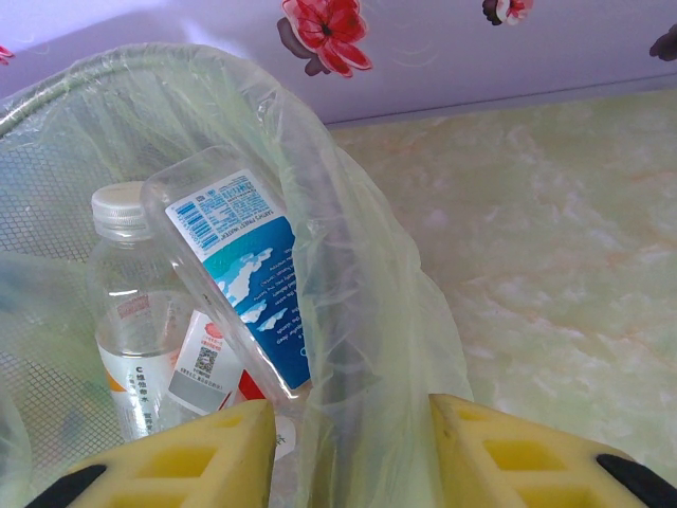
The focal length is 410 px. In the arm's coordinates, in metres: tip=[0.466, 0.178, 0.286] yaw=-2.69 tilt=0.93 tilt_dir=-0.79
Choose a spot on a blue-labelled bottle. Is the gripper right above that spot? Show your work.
Blue-labelled bottle: at (245, 277)
Going straight down, the gripper lands at: (349, 416)
Offset right in the image ≈ -0.056 m
Offset up in the image ≈ 0.054 m
Image right, in the arm's axes = (cos(yaw), sin(yaw)) = (cos(-2.69), sin(-2.69)) = (-0.900, -0.436)
Image up, in the arm's axes = (-sin(yaw), cos(yaw)) = (0.436, -0.900)
Move = offset right × image right + offset up × image up = -0.056 × (-0.900, -0.436) + 0.054 × (0.436, -0.900) = (0.074, -0.024) m
Target = tip + move = (0.466, 0.178) + (0.074, -0.024) = (0.540, 0.154) m
Distance to move = √(0.074² + (-0.024)²) = 0.078 m
Lined up (within 0.02 m)? 0.078 ≥ 0.02, so no
